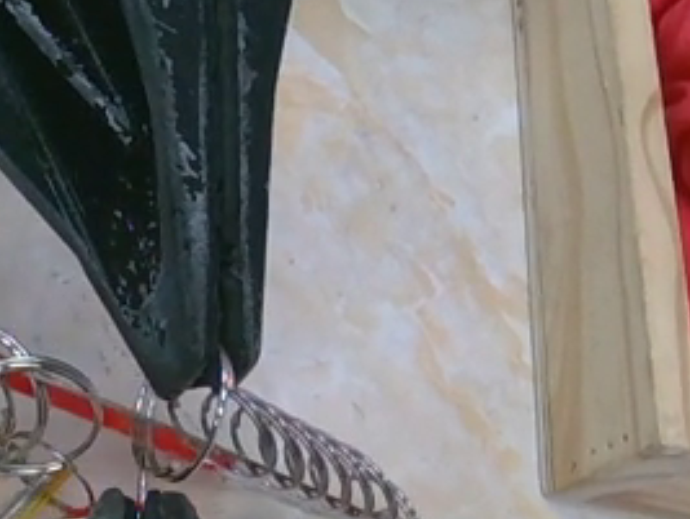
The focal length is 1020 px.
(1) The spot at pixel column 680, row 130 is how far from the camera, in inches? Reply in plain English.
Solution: The spot at pixel column 680, row 130 sits about 14.7 in away.
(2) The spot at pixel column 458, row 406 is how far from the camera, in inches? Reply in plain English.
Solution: The spot at pixel column 458, row 406 sits about 12.8 in away.
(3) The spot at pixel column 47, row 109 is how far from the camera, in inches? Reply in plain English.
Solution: The spot at pixel column 47, row 109 sits about 5.9 in away.
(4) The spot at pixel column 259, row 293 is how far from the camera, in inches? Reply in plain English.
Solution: The spot at pixel column 259, row 293 sits about 5.7 in away.
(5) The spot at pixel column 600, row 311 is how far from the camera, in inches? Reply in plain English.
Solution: The spot at pixel column 600, row 311 sits about 12.7 in away.
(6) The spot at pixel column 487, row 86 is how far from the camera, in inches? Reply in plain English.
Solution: The spot at pixel column 487, row 86 sits about 15.8 in away.
